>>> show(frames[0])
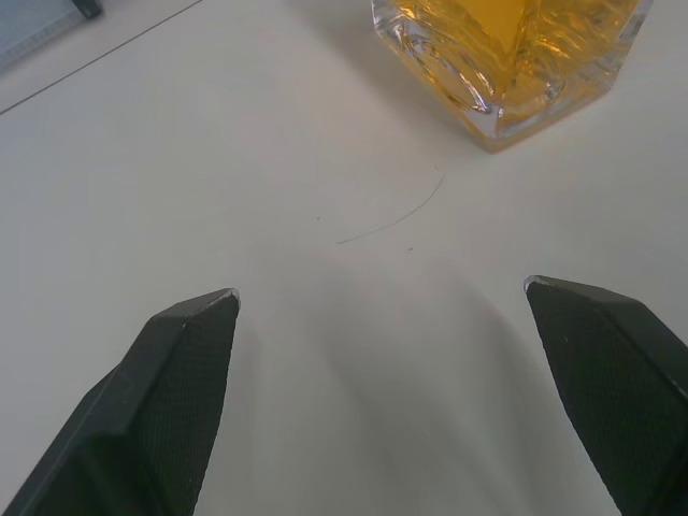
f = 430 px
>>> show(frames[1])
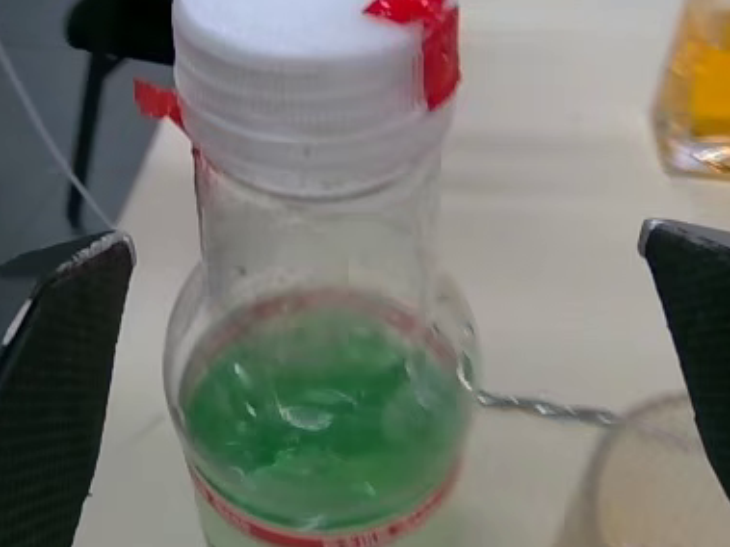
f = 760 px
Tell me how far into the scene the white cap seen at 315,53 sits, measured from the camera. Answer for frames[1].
Approximately 86 mm
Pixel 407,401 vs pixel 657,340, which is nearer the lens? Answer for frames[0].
Pixel 657,340
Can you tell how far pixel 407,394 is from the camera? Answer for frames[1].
Approximately 140 mm
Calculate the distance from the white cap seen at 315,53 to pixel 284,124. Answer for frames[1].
Approximately 10 mm
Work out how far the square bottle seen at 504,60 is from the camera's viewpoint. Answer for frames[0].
Approximately 133 mm
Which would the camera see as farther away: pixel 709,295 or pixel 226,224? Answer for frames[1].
Pixel 226,224
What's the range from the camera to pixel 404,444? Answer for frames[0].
Approximately 105 mm
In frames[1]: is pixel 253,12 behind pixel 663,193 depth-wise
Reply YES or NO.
NO
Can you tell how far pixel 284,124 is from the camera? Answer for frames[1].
Approximately 90 mm
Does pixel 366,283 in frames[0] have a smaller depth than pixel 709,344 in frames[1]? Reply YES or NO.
NO
